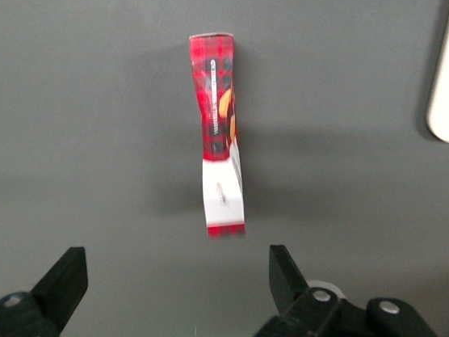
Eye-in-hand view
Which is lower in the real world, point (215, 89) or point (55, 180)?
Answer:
point (55, 180)
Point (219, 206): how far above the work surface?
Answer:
10.2 cm
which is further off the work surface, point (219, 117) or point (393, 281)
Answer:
point (219, 117)
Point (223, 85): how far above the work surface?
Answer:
9.3 cm
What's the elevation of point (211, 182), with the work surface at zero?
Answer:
9.8 cm
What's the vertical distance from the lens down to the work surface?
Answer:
40.5 cm
